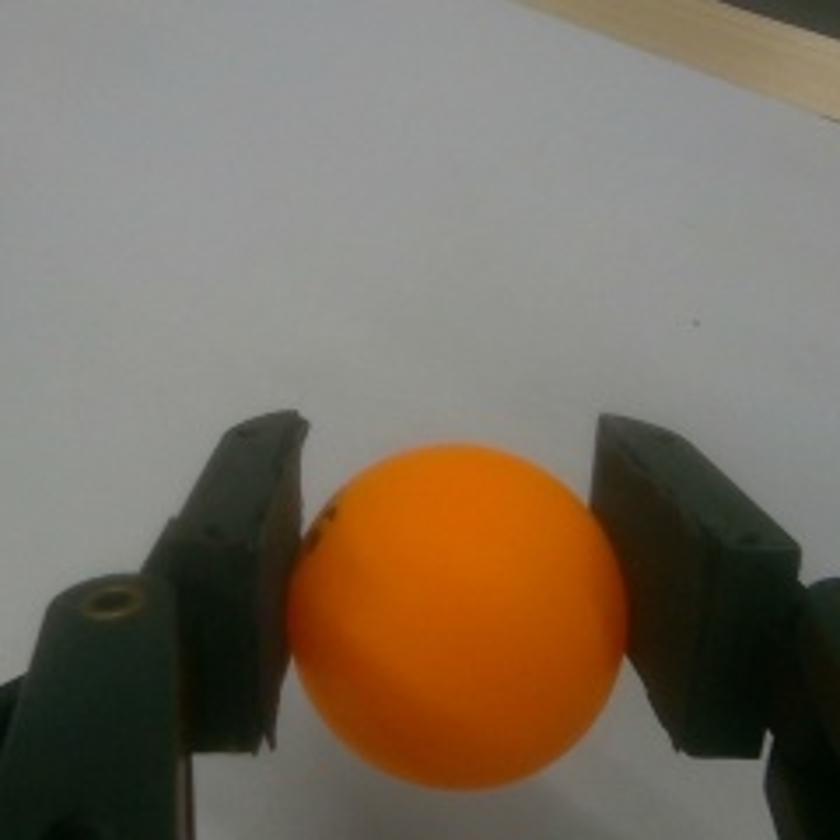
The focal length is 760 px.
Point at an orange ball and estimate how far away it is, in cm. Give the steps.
Pixel: (456, 586)
Edge pixels: (336, 496), (576, 736)
Apparent span = √((576 − 336)² + (736 − 496)²) = 339 px
Real span ≈ 3.5 cm
Distance from the camera = focal length × real span / apparent span = 760 × 3.5 / 339 = 7.8 cm
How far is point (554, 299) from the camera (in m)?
0.211
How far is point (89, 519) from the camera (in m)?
0.172
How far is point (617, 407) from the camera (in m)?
0.190
